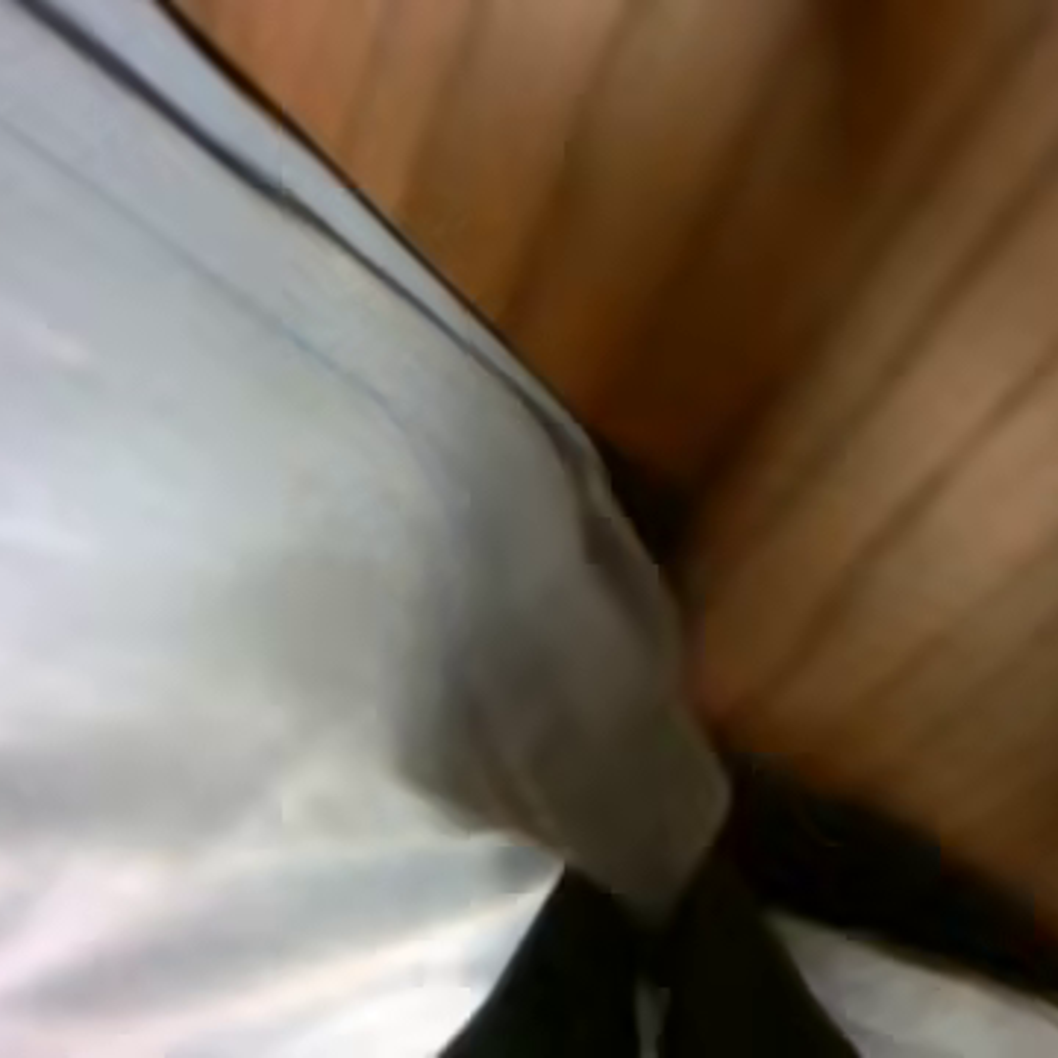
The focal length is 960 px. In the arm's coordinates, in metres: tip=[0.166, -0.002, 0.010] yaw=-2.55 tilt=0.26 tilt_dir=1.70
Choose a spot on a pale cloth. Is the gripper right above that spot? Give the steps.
Pale cloth: at (104, 530)
Going straight down, the gripper lands at: (669, 728)
Gap right in the image ~ -0.067 m
Gap up in the image ~ 0.017 m
Image right, in the arm's axes = (cos(yaw), sin(yaw)) = (cos(-2.55), sin(-2.55)) = (-0.830, -0.558)
Image up, in the arm's axes = (-sin(yaw), cos(yaw)) = (0.558, -0.830)
Move = gap right * image right + gap up * image up = -0.067 * (-0.830, -0.558) + 0.017 * (0.558, -0.830) = (0.065, 0.023) m
Target = tip + move = (0.166, -0.002) + (0.065, 0.023) = (0.231, 0.021) m
Length of the move = sqrt(0.065**2 + 0.023**2) = 0.069 m
Lined up (within 0.02 m)? 0.069 >= 0.02, so no
